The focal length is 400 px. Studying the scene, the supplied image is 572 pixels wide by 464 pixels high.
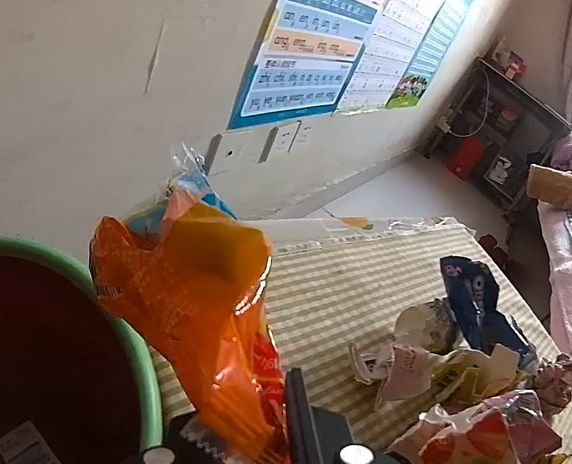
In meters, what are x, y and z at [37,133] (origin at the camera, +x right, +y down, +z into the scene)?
(-0.264, -0.115, 0.362)

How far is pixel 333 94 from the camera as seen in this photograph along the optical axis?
904 millimetres

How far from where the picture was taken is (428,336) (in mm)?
333

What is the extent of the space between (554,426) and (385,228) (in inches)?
13.11

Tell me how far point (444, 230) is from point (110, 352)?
1.646ft

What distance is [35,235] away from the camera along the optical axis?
443 mm

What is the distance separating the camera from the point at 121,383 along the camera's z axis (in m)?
0.22

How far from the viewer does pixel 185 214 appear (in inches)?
4.73

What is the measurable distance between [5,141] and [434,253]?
52.8 centimetres

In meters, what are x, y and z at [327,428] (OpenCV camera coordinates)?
(0.011, 0.047, 0.087)

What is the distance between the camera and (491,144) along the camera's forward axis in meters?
2.26

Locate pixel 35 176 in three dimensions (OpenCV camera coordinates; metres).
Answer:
(-0.286, -0.073, 0.393)

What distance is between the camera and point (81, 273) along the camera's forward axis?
22.7 centimetres

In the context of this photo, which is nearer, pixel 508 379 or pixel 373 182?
pixel 508 379

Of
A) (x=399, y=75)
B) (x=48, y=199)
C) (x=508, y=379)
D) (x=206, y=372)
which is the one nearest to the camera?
(x=206, y=372)

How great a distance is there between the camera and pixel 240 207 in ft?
2.94

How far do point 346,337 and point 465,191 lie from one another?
2.17 m

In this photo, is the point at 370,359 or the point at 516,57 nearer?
the point at 370,359

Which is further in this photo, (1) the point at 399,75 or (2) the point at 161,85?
(1) the point at 399,75

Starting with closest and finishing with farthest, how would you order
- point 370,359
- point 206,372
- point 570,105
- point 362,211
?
1. point 206,372
2. point 370,359
3. point 362,211
4. point 570,105

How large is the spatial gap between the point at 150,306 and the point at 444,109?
235.9cm

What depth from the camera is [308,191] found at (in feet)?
3.92

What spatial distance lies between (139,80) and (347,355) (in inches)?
15.27
